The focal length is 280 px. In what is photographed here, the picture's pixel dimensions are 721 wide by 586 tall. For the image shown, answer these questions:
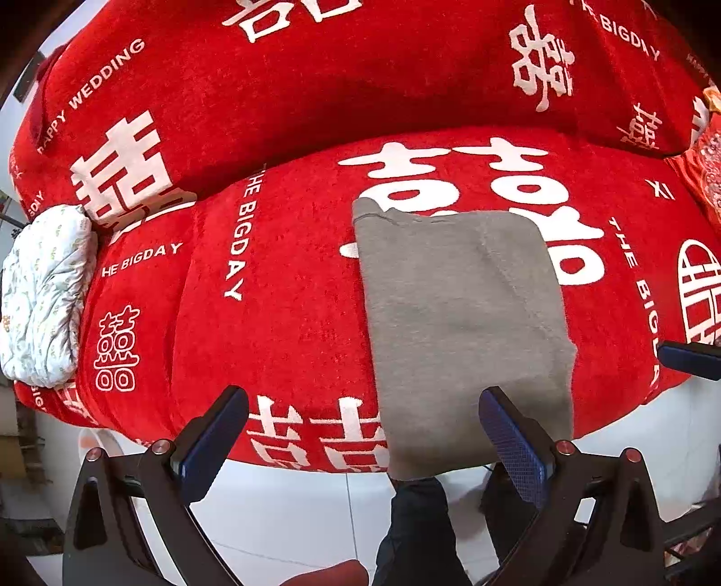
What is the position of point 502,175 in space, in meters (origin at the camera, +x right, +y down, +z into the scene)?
(0.208, -0.198, 0.343)

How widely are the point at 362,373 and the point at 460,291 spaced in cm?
13.1

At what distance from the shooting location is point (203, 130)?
0.35m

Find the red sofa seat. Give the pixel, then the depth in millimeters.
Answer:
(280, 293), 332 millimeters

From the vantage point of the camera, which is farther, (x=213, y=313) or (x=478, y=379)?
(x=213, y=313)

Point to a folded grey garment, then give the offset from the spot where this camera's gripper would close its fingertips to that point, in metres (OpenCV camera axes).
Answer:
[460, 325], offset (0.087, -0.019, 0.108)

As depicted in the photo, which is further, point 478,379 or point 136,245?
point 136,245

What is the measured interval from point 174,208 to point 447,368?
61.9 cm

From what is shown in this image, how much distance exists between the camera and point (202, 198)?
1.599 feet

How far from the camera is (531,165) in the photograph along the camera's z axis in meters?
0.34

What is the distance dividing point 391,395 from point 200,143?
0.50m

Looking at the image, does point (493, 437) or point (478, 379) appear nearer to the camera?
point (493, 437)

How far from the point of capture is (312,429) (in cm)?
29.1

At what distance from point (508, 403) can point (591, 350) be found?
0.27 m

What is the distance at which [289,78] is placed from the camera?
0.29 meters

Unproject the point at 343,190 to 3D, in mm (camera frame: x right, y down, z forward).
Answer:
(-29, -169, 377)

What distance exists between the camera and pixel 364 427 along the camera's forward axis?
0.28 m

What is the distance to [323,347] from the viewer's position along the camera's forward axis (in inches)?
11.87

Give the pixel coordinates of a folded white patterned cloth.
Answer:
[43,293]

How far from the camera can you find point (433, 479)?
586mm
